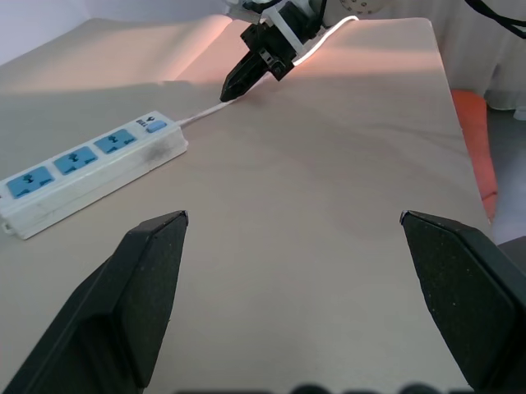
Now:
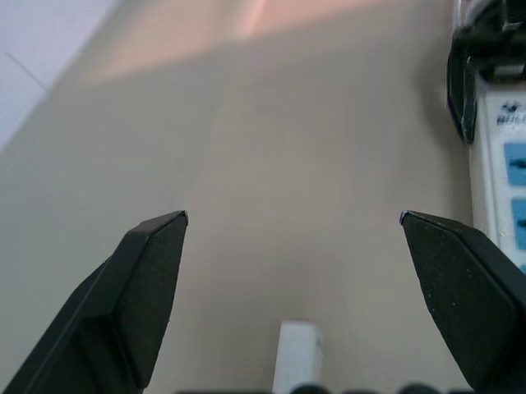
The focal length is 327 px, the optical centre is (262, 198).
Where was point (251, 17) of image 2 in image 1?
[174, 65]
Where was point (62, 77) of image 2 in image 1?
out of view
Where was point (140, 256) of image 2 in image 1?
on the gripper
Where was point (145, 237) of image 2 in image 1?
on the gripper
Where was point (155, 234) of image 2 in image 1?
on the gripper
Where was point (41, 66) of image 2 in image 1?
out of view
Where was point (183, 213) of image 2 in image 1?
on the gripper
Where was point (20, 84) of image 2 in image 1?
out of view
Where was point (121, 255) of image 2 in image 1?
on the gripper
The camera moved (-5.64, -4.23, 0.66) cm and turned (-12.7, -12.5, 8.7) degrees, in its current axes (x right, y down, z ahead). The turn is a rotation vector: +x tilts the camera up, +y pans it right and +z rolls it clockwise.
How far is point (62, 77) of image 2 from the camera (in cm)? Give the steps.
Match in image 1: out of view, so can't triangulate
Depth ≈ 60.3 cm
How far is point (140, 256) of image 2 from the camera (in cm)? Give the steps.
Match in image 1: it moves with the camera, so can't triangulate
Depth ≈ 6.9 cm
